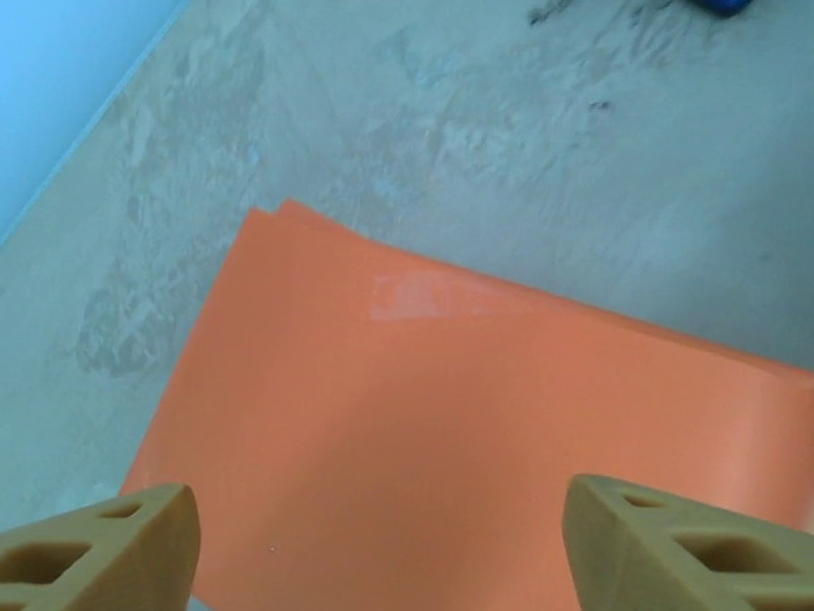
the orange paper near (460, 420) distance to camera	7.0 inches
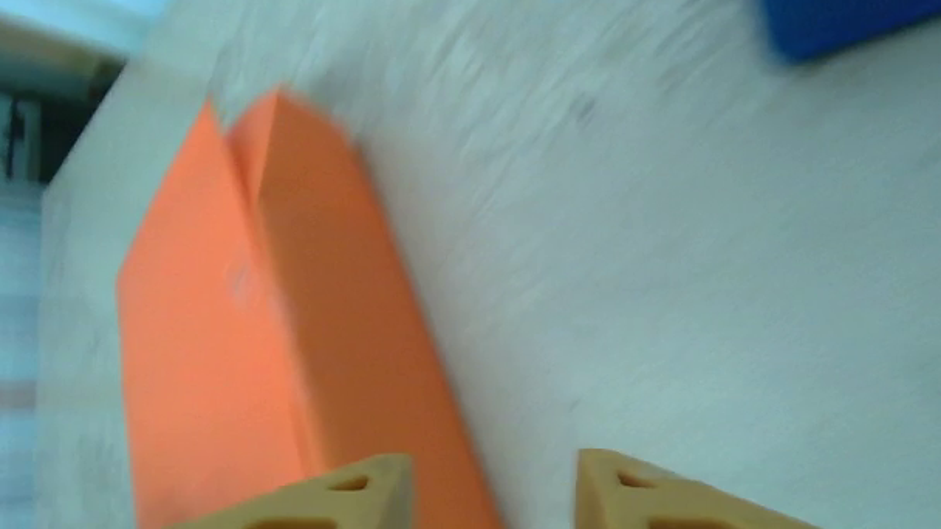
the parcel near (296, 356) distance to camera	8.2 inches
